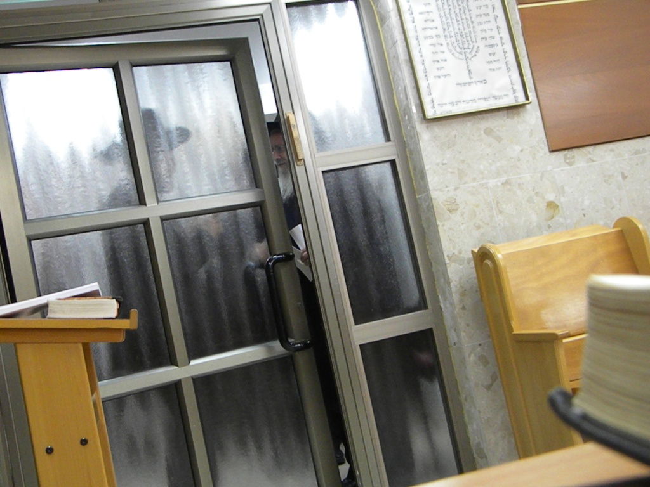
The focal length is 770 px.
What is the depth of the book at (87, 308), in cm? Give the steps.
Edge pixels: (47, 308), (119, 308)
True size ≈ 15.1 cm
Size in pixels = 119 - 47 = 72 px
Depth = focal length × true size / size in pixels = 770 × 15.1 / 72 = 161.5 cm
